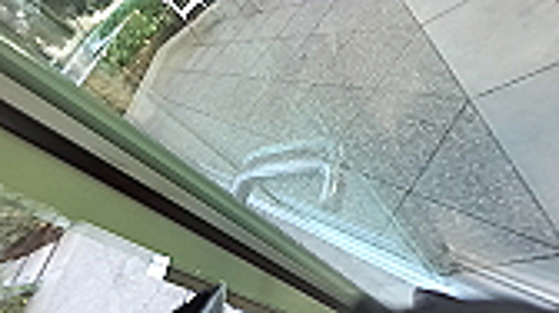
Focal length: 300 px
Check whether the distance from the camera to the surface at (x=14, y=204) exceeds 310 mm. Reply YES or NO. NO.
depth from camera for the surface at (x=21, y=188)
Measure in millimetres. 193 mm.
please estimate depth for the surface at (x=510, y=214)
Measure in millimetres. 902 mm.
